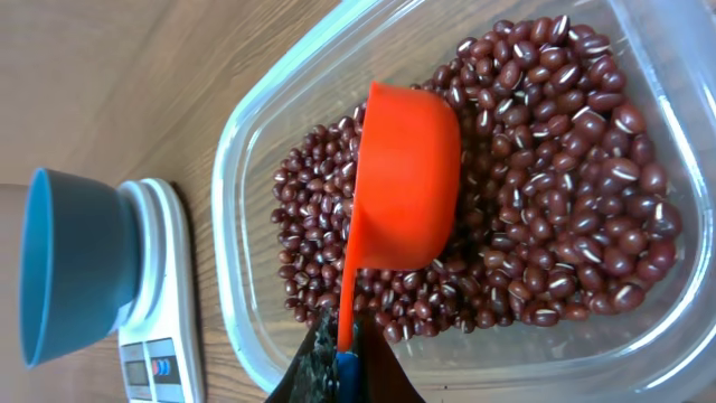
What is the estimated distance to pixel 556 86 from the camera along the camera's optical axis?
3.98 inches

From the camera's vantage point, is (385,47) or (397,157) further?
(385,47)

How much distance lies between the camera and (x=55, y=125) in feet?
2.11

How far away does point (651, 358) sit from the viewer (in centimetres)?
11.1

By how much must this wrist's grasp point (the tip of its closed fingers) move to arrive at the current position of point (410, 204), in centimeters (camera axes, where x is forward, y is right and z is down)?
(0.6, 1.5, -3.4)

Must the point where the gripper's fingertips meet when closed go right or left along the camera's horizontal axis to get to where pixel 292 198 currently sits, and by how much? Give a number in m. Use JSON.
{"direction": "left", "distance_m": 0.028}

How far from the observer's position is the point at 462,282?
12.7 cm

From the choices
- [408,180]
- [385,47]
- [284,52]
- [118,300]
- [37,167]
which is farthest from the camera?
[37,167]

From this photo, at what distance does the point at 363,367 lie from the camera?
0.217 feet

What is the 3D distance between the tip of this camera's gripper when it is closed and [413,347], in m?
0.09

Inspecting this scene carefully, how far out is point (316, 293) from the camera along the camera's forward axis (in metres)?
0.15

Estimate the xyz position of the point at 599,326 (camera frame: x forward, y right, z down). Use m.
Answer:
(0.120, 0.081, 0.042)

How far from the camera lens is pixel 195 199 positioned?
0.34 meters

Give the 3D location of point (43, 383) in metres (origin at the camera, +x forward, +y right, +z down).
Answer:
(0.793, -0.686, 0.403)

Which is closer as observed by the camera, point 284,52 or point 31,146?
point 284,52

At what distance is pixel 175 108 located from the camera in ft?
1.28

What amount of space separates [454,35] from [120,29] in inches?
18.39

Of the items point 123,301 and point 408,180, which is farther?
point 123,301

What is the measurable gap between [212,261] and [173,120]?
17.6cm

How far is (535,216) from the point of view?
4.31 inches

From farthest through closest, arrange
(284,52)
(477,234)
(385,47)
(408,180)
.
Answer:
(284,52) → (385,47) → (477,234) → (408,180)

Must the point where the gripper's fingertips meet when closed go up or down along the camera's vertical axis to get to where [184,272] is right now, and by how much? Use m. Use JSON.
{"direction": "down", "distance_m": 0.029}

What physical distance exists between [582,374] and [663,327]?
0.098ft

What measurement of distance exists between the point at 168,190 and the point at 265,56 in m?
0.16

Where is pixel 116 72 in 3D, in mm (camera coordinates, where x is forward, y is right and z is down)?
(533, -353, -189)

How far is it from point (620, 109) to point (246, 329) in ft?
0.46
